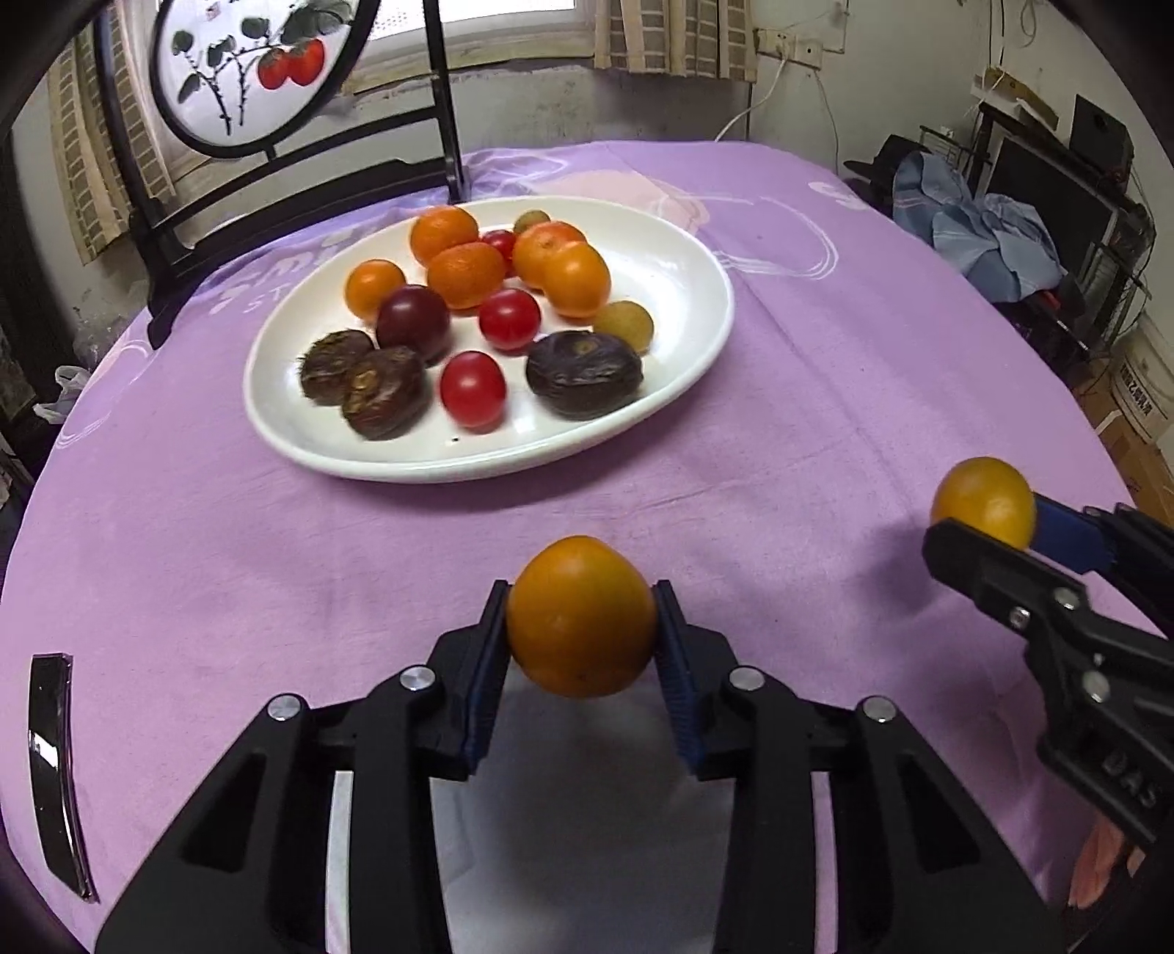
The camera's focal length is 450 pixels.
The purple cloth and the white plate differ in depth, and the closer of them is the purple cloth.
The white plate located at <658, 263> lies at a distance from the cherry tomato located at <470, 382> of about 15 cm.
